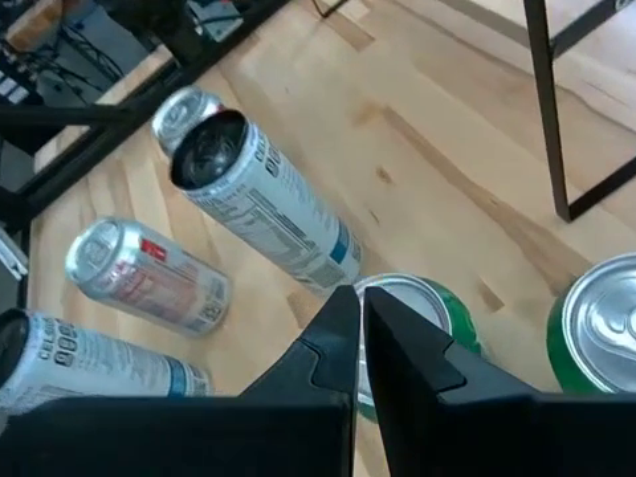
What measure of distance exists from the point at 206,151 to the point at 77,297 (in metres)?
0.37

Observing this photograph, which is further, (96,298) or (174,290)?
(174,290)

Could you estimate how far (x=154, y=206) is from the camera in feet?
1.70

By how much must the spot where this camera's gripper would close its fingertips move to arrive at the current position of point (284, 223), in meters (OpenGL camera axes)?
(-0.033, 0.026, -0.149)

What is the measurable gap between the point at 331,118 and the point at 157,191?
0.24 m

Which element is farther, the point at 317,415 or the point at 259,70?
the point at 259,70

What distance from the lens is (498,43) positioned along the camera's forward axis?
1.228ft

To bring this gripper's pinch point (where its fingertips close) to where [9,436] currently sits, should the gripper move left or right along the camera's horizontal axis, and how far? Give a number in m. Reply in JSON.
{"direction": "left", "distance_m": 0.039}

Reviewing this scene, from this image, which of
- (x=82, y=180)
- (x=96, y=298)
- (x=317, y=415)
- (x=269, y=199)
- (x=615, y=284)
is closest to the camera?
(x=317, y=415)

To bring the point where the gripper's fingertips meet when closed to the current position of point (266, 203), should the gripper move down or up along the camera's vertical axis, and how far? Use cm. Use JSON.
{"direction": "up", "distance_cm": 3.7}

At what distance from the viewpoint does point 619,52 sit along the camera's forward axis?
1.022 ft

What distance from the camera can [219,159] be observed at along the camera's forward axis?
22.8 centimetres

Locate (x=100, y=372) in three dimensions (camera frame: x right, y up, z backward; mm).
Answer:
(-134, -83, -267)

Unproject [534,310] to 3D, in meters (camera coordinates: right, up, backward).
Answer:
(0.134, -0.044, -0.262)

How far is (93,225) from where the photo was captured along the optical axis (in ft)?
1.06

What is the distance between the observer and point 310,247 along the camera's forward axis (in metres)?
0.28

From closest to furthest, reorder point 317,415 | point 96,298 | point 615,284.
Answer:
point 317,415
point 615,284
point 96,298

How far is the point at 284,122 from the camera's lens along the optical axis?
474mm

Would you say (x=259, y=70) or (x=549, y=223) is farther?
(x=259, y=70)

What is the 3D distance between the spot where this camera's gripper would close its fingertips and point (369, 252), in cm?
23.4

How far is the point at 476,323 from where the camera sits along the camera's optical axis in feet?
0.91

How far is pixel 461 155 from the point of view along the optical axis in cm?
34.0

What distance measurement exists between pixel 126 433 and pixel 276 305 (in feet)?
1.08

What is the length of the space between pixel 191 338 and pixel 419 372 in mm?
360

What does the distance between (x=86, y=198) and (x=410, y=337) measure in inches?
25.36

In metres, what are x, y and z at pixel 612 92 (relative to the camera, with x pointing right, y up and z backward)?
(0.212, 0.105, -0.301)
